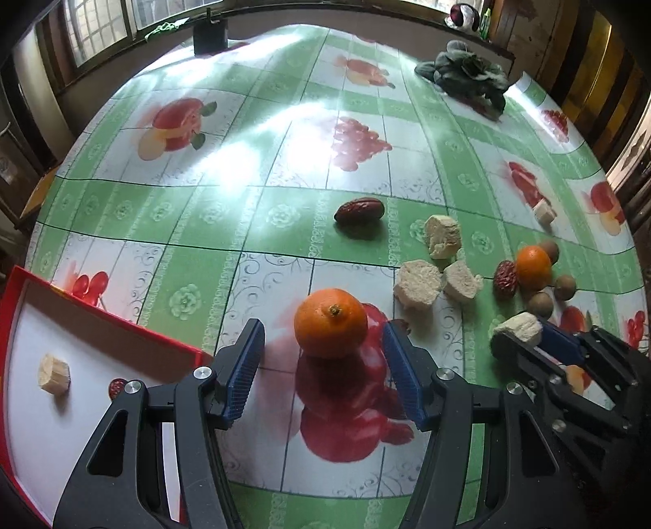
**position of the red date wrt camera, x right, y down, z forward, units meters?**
0.023, -0.034, 0.154

